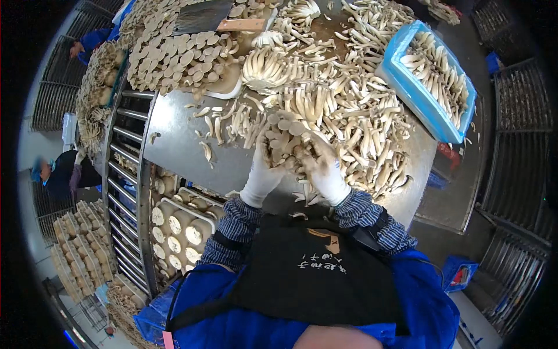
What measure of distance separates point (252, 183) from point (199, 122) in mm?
441

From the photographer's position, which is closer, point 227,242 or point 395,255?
point 395,255

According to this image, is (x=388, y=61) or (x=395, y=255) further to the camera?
(x=388, y=61)

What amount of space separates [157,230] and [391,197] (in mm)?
1260

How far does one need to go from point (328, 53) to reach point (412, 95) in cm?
34.5

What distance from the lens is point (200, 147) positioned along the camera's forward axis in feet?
2.093

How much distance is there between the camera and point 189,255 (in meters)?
0.804

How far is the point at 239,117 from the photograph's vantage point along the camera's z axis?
59.5 cm

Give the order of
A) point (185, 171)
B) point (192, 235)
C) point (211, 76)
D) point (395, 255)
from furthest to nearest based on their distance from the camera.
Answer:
point (192, 235) → point (185, 171) → point (211, 76) → point (395, 255)

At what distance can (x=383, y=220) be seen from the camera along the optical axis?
34.2 cm

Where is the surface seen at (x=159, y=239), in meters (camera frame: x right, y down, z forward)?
(-0.809, 0.407, 0.834)

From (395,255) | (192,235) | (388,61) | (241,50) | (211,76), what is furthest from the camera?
(192,235)

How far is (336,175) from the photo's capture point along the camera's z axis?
33.9 cm

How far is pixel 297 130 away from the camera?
287mm

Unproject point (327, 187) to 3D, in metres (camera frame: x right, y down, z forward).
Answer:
(0.076, 0.026, 0.345)

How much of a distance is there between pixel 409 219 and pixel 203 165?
2.882ft

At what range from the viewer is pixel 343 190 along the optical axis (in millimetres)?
357

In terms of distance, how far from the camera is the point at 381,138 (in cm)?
47.7

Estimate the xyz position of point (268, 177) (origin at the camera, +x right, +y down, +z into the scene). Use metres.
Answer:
(-0.041, 0.007, 0.358)

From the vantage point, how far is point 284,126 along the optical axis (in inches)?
11.45

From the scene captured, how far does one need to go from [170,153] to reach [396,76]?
922 mm

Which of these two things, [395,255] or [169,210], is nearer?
[395,255]

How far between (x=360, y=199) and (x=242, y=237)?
0.888ft
